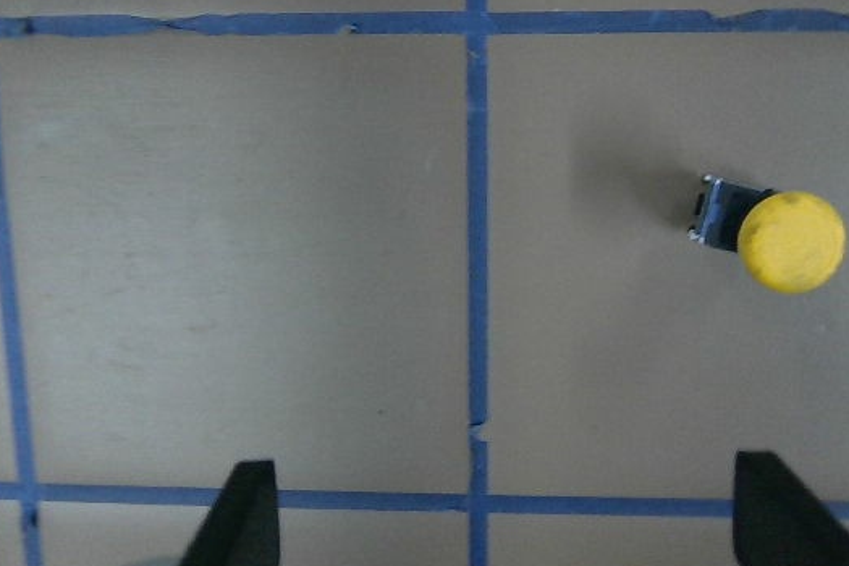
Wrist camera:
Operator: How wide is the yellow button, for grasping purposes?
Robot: 0.039 m wide.
